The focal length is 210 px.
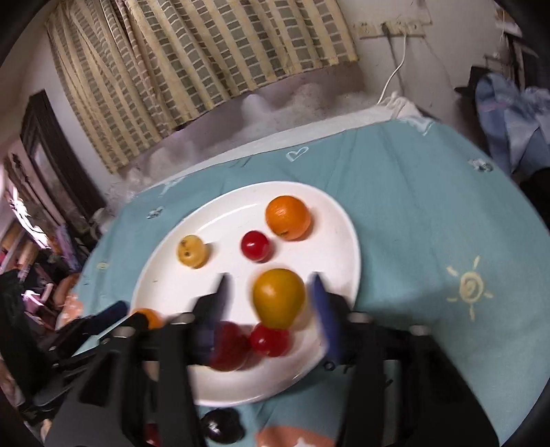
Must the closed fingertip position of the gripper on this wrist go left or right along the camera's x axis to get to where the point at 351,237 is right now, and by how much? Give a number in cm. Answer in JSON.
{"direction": "right", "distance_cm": 6.0}

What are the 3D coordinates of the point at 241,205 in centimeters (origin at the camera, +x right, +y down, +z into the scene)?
(-4.2, -2.5, 27.8)

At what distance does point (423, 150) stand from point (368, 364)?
275mm

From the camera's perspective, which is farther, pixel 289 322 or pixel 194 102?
pixel 194 102

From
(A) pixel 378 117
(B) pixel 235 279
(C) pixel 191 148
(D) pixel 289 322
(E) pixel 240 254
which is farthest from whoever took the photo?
(C) pixel 191 148

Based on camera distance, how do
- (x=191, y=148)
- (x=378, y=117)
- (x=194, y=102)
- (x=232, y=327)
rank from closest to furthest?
(x=232, y=327)
(x=378, y=117)
(x=194, y=102)
(x=191, y=148)

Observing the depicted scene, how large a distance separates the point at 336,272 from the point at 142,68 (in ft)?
3.167

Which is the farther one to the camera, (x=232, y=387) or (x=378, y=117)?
(x=378, y=117)

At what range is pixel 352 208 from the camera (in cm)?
21.3

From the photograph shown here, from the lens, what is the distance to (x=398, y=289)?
13.5 centimetres

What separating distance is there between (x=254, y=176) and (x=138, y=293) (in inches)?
10.13

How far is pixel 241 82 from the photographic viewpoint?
73.2 cm

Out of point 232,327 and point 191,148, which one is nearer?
point 232,327

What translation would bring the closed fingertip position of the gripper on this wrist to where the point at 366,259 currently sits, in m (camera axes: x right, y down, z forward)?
(0.079, -0.007, 0.037)

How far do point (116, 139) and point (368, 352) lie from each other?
1.285 meters

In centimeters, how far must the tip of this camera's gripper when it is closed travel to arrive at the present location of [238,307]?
7.7

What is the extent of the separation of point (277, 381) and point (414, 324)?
0.099 metres

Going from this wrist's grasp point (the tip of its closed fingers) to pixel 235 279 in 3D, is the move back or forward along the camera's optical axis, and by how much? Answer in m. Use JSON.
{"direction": "forward", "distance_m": 0.082}

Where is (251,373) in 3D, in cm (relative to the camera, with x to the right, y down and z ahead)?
(-1.6, 11.3, 13.1)

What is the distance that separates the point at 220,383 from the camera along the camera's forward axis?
12.9 centimetres

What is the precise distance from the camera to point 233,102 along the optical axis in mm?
815

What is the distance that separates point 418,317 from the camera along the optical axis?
112 mm

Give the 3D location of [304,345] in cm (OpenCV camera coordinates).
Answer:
(2.3, 8.7, 13.3)

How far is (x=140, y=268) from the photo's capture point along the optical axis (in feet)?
0.994

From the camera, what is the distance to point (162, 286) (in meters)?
0.237

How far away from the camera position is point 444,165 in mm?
183

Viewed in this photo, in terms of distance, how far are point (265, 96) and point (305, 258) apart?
833 mm
